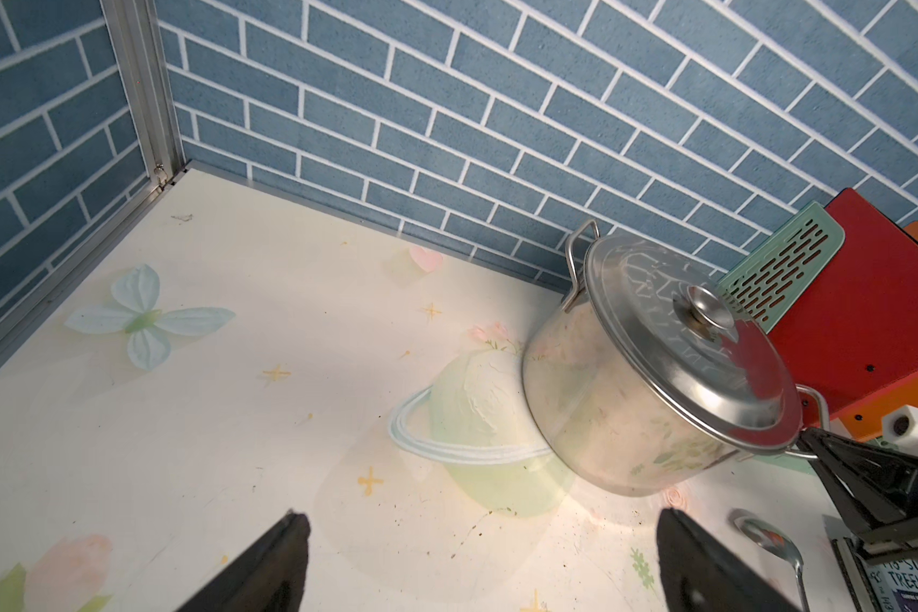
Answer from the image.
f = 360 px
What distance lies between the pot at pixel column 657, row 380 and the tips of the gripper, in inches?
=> 10.3 inches
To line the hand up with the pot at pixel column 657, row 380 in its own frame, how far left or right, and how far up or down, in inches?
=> Right: 5.9 inches / down: 4.0 inches
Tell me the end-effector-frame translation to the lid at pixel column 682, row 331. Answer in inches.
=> Right: 7.5 inches / down: 3.3 inches / forward: 9.3 inches
